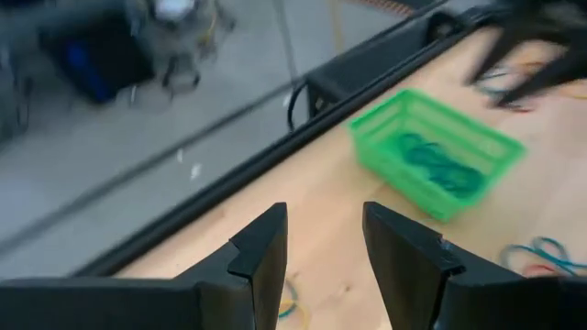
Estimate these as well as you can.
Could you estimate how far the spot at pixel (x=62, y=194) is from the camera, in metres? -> 1.528 m.
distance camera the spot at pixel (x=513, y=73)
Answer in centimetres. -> 47.9 cm.
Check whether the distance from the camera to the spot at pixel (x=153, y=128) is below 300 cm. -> Yes.
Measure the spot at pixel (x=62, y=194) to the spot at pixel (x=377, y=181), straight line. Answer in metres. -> 1.761 m.
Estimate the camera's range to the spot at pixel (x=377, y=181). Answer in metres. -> 0.355 m.
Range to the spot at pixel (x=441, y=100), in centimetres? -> 44.9 cm.
